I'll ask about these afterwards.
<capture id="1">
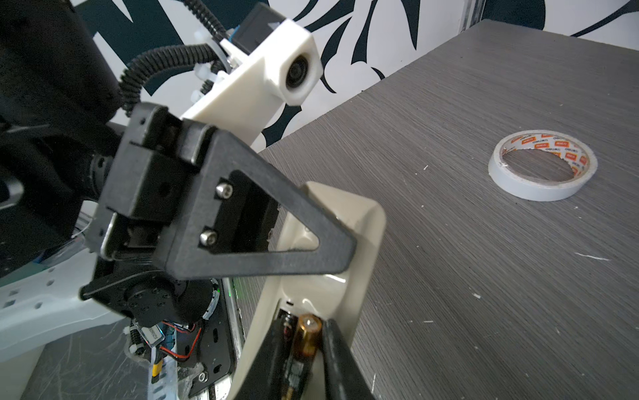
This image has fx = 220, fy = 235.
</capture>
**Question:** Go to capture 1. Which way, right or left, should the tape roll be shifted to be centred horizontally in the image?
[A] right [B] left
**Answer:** [B] left

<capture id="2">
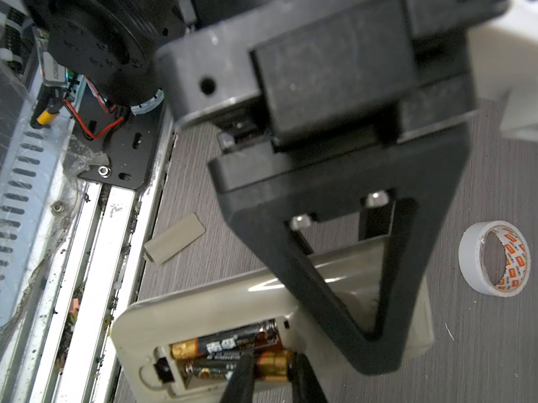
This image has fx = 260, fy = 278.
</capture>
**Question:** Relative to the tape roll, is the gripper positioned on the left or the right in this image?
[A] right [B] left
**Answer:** [B] left

